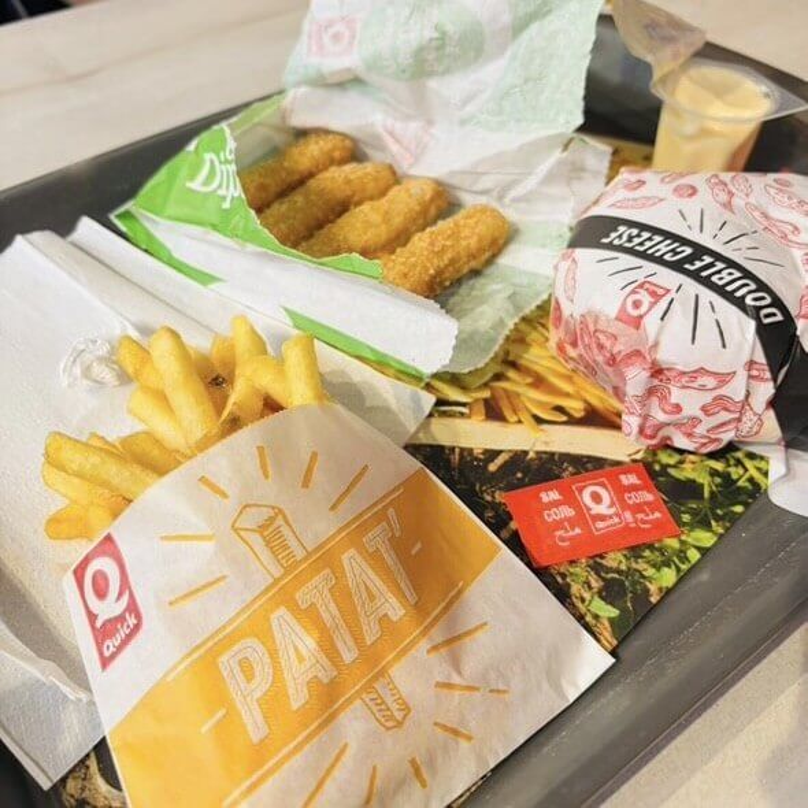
> With the gripper opened to 1.4 in, will the breaded chicken nugget near 381,221 fit between the fingers? (Y/N)
Y
> I'd like to know which is nearer the camera: the golden french fry near 184,388 or the clear plastic sauce cup near 710,117.
The golden french fry is in front.
> what is distance between the breaded chicken nugget near 381,221 and the golden french fry near 184,388
In inches, please.
Approximately 6.4 in.
> Determine whether the clear plastic sauce cup near 710,117 is narrower than 1 in. (Y/N)
N
